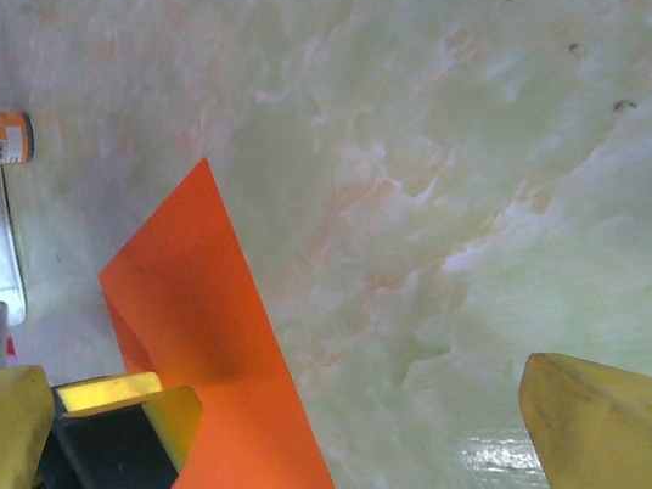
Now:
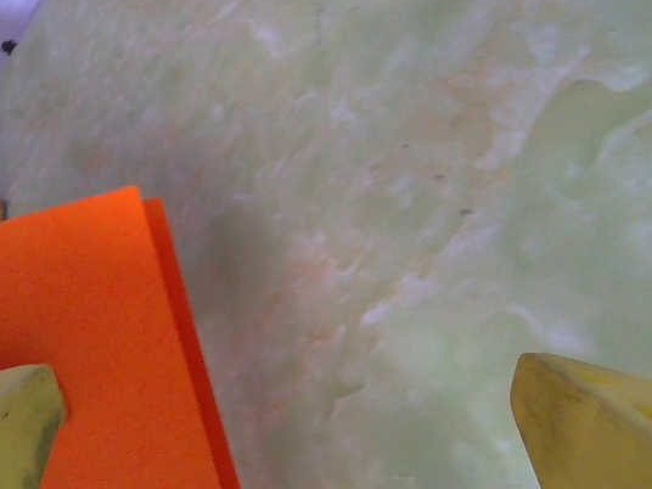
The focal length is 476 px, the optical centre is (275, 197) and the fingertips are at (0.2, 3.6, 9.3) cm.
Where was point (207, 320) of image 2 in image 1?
[247, 251]
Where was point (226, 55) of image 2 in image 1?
out of view
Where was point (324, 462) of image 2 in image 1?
[399, 430]
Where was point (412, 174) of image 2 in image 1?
[523, 46]
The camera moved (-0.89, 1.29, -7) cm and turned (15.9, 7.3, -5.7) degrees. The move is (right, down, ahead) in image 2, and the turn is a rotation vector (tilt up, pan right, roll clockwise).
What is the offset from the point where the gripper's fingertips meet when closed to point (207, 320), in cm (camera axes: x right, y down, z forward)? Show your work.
Match in image 1: (247, 251)
Lens distortion: small
Without the rotation = (247, 251) rotated by (-15.9, -7.3, 5.7) degrees = (168, 388)
Parallax in y = 388 - 320 = 68 px
Pixels from centre = 388 - 197 = 191 px
Depth = (focal length · move down - pixels from centre · move ahead) / parallax = (476 · 1.29 - 191 · (-7)) / 68 = (614.04 - (-1337)) / 68 = 1951.04 / 68 = 28.7 cm
Right of the camera = (x - centre x) · depth / focal length = (207 - 275) · 28.7 / 476 = -4.1 cm
Down from the camera = (y - centre y) · depth / focal length = (320 - 197) · 28.7 / 476 = 7.4 cm
Offset = (right, down, depth) - fingertips = (-4.1, 7.4, 28.7) - (0.2, 3.6, 9.3) = (-4.3, 3.8, 19.4) cm
If I closed now, would that point be between the fingertips? no
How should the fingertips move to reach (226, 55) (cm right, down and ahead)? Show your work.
Match in image 1: out of view, so can't triangulate
Depth by eye ≈ 30.9 cm
Right of the camera = (x - centre x) · depth / focal length = (226 - 275) · 30.9 / 476 = -3.2 cm
Down from the camera = (y - centre y) · depth / focal length = (55 - 197) · 30.9 / 476 = -9.2 cm
Offset = (right, down, depth) - fingertips = (-3.2, -9.2, 30.9) - (0.2, 3.6, 9.3) = (-3.4, -12.8, 21.6) cm
If I closed now, would that point be between the fingertips? no
